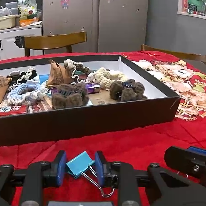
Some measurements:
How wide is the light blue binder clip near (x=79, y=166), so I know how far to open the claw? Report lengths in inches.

0.6 inches

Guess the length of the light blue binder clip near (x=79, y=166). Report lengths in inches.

1.0 inches

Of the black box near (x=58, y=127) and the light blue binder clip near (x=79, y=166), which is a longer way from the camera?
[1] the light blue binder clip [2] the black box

2

